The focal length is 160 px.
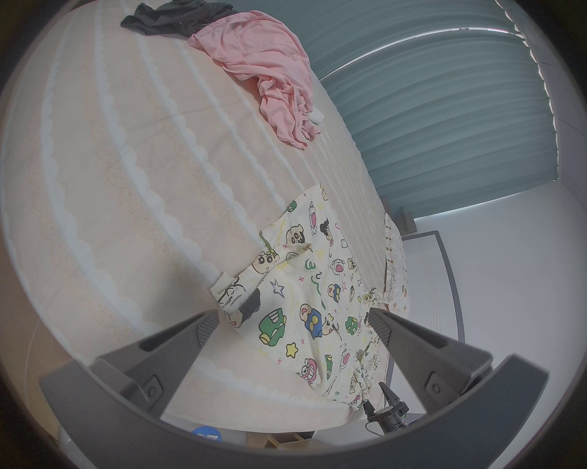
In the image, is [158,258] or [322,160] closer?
[158,258]

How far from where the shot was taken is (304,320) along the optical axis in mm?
219

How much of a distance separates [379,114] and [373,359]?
5.290ft

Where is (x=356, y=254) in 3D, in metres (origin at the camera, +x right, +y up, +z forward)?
(0.201, -0.063, 0.476)

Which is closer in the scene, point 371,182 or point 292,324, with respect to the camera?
point 292,324

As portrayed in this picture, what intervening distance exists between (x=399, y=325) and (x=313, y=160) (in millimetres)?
405

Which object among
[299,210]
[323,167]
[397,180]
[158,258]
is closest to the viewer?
[158,258]

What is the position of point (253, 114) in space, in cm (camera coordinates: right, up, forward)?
(-7.3, 22.8, 25.0)

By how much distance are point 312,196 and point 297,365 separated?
29.7 cm

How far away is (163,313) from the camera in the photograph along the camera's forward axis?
10.4 cm

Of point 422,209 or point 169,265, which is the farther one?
point 422,209

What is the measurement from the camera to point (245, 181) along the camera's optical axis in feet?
0.681

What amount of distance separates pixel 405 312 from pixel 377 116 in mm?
1483

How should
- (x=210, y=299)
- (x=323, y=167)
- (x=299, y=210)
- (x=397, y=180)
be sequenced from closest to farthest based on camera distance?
(x=210, y=299), (x=299, y=210), (x=323, y=167), (x=397, y=180)

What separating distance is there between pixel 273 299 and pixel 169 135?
0.742 feet

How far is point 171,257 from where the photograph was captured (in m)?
0.121

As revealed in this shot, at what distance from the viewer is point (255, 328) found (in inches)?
5.94

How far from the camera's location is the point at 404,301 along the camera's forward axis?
0.708 meters

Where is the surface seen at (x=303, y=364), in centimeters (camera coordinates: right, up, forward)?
(1.6, -19.1, 19.1)

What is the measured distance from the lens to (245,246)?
0.616 feet

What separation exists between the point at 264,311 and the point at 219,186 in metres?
0.154

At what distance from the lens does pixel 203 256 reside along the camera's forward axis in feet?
0.476

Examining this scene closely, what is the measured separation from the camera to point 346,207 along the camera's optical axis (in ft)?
1.601
